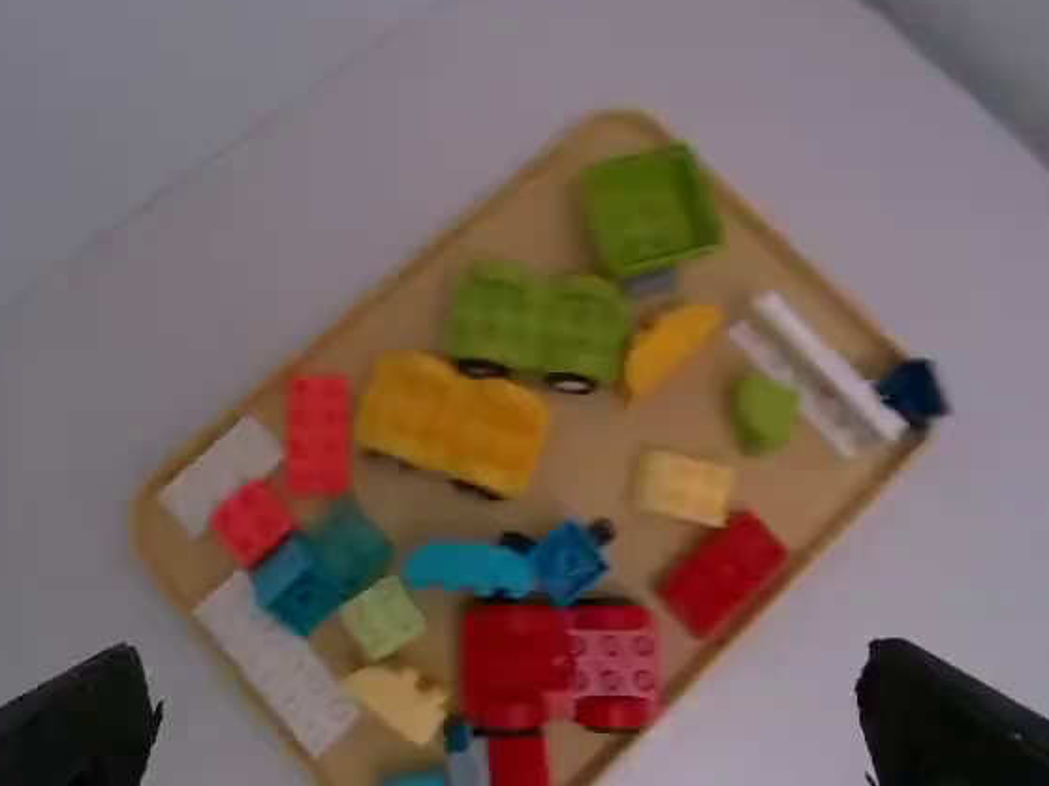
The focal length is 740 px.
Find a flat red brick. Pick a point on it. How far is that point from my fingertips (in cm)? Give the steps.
Where the fingertips would meet: pixel (508, 683), depth ≈ 9.5 cm
Flat red brick: pixel (316, 435), depth ≈ 39.2 cm
Ahead = object depth − fingertip depth = 39.2 − 9.5 = 29.7 cm
Right of the fingertips ≈ -10.1 cm
Down from the fingertips ≈ -2.5 cm
Total distance = √(ahead² + right² + down²) = √(29.7² + (-10.1)² + (-2.5)²) = 31.5 cm
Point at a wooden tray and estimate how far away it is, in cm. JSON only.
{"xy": [198, 589], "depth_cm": 37.8}
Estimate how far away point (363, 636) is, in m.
0.357
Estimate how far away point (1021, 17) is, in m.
0.432
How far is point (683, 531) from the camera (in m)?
0.390
